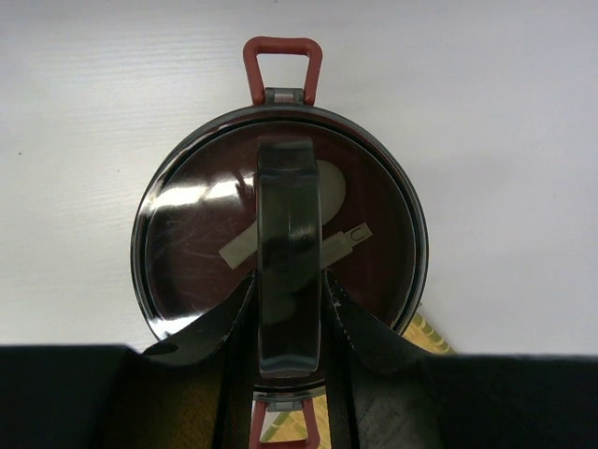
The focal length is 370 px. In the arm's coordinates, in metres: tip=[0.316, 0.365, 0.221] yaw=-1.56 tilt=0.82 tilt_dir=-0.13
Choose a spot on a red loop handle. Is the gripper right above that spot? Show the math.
Red loop handle: pixel (273, 46)
Going straight down, the gripper lands at: (289, 277)
Offset right in the picture ≈ -0.004 m
Offset up in the picture ≈ 0.106 m
Picture right, in the arm's axes = (cos(yaw), sin(yaw)) = (cos(-1.56), sin(-1.56)) = (0.011, -1.000)
Picture up, in the arm's axes = (-sin(yaw), cos(yaw)) = (1.000, 0.011)
Move = offset right · picture right + offset up · picture up = -0.004 · (0.011, -1.000) + 0.106 · (1.000, 0.011) = (0.106, 0.005) m
Target = tip + move = (0.316, 0.365) + (0.106, 0.005) = (0.422, 0.370) m
Distance to move = √(0.106² + 0.005²) = 0.106 m
Lined up (within 0.02 m)? 0.106 ≥ 0.02, so no
